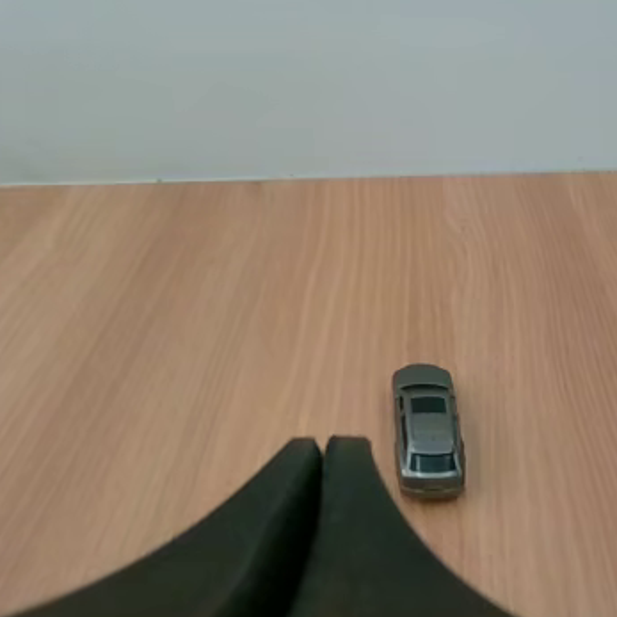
<question>For my lab report, what is the width of the car, in inches?</question>
<answer>It measures about 0.9 inches.</answer>
<question>what is distance of the car to the camera
(Unit: inches)</question>
<answer>The depth is 10.3 inches.</answer>
